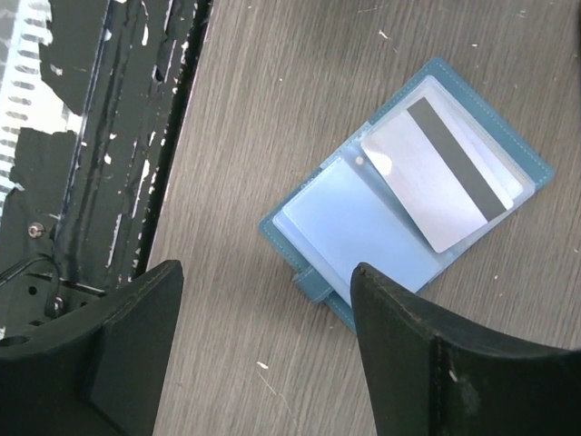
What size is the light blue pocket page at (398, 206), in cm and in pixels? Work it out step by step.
Physical size ≈ 16.3 cm
Endpoints: (305, 295), (497, 113)
Apparent size = sqrt((497 - 305)^2 + (295 - 113)^2) = 265 px
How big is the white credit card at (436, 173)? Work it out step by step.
Physical size ≈ 8.6 cm
Endpoints: (395, 115), (476, 229)
Apparent size = sqrt((476 - 395)^2 + (229 - 115)^2) = 140 px
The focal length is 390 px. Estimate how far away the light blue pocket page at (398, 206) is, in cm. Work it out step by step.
Distance = focal length * physical size / apparent size = 390 * 16.3 / 265 = 24.0 cm
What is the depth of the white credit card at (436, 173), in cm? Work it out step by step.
Distance = focal length * physical size / apparent size = 390 * 8.6 / 140 = 24.0 cm
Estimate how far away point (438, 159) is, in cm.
23.9
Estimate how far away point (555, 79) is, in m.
0.243
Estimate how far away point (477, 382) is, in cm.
5.9
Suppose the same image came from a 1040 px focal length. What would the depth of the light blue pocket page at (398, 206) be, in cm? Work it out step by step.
Distance = focal length * physical size / apparent size = 1040 * 16.3 / 265 = 64.0 cm
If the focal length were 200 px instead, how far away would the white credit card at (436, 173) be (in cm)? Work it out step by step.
Distance = focal length * physical size / apparent size = 200 * 8.6 / 140 = 12.3 cm
